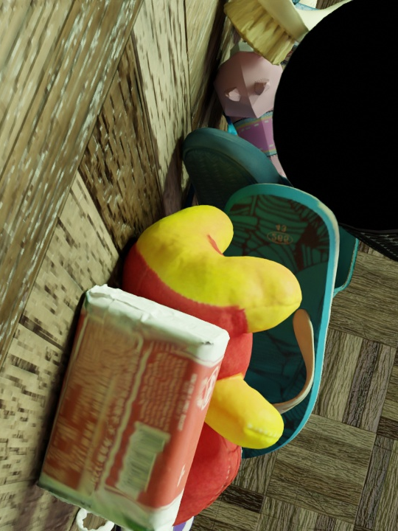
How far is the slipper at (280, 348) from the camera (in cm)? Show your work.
Opposite edges: (280, 184), (280, 448)
Real size across the view ≈ 20.6 cm
Apparent size = 448 − 184 = 264 px
Focal length ≈ 680 px
Depth = focal length × real size ÷ apparent size = 680 × 20.6 ÷ 264 = 53.1 cm
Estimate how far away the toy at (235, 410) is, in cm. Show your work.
Opposite edges: (157, 220), (218, 498)
Real size across the view ≈ 18.5 cm
Apparent size = √((218 − 157)² + (498 − 220)²) = 285 px
Depth = focal length × real size ÷ apparent size = 680 × 18.5 ÷ 285 = 44.1 cm
